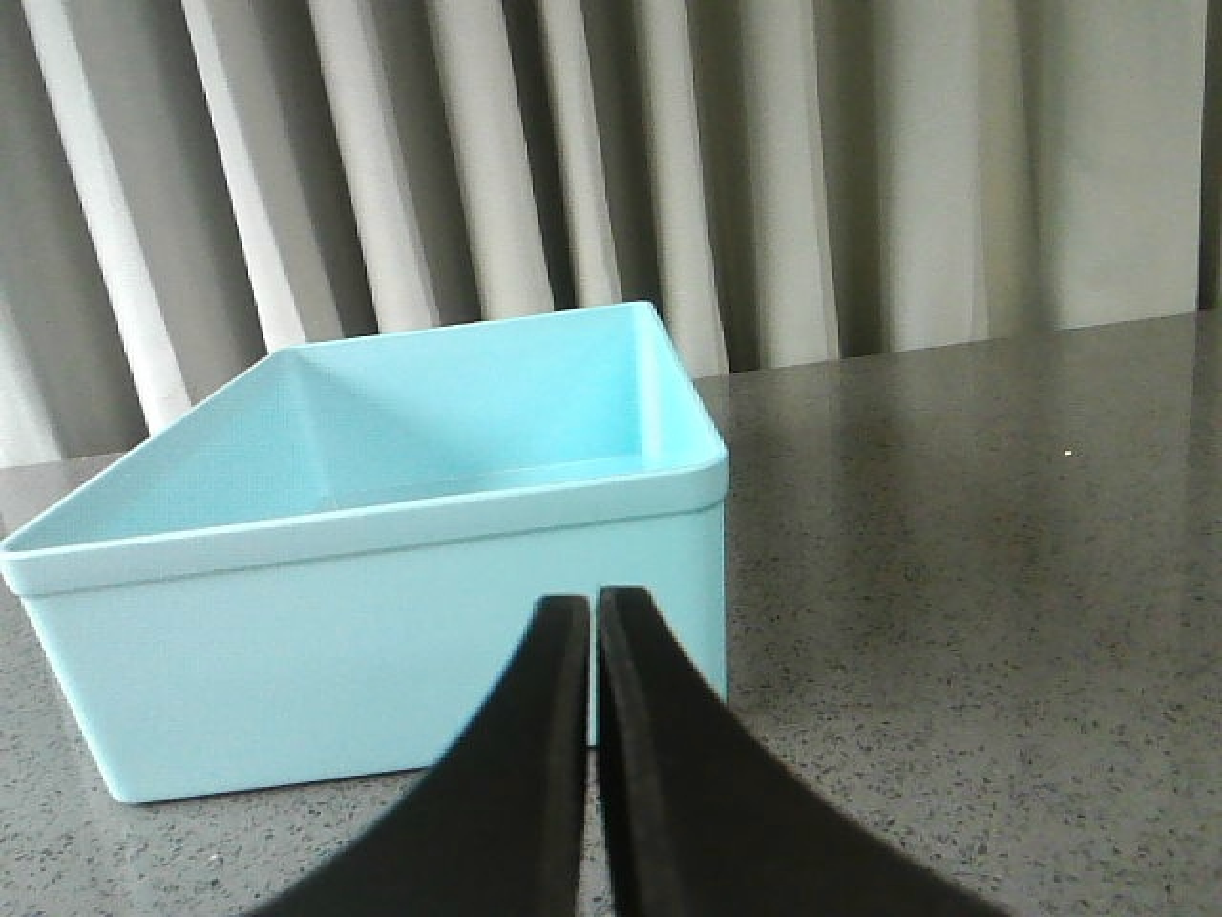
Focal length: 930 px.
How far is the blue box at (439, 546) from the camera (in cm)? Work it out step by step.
True span ≈ 22.2 cm
Opposite edges: (21, 600), (724, 510)
Span in pixels = √((724 - 21)² + (600 - 510)²) = 709 px
Distance = focal length × true span / span in pixels = 930 × 22.2 / 709 = 29.1 cm
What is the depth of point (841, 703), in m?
0.336
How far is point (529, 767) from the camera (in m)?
0.076
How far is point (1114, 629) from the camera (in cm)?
35.9
